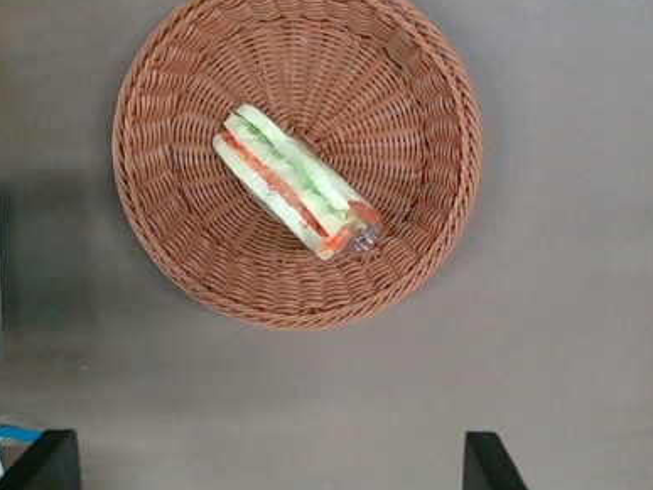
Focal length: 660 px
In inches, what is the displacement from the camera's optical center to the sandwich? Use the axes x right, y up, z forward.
(-1.3, 1.7, 19.4)
